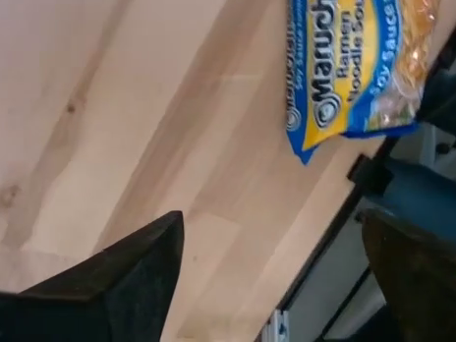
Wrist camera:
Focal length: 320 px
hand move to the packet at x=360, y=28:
Right by 5.6cm, up by 6.9cm, forward by 10.6cm.
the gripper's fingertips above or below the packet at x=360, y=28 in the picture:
Below.
